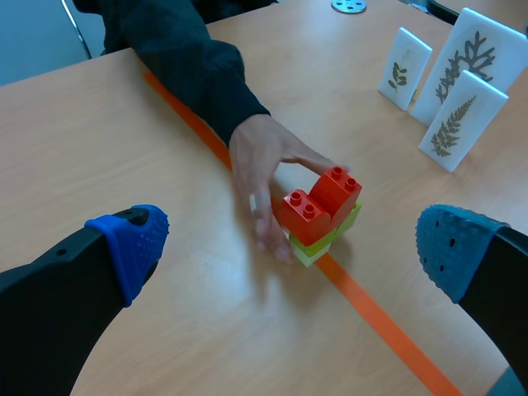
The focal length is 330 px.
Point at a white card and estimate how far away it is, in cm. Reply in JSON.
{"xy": [473, 102], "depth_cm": 35.4}
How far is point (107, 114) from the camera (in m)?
0.445
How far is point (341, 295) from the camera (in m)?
0.311
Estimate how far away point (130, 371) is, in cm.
27.0
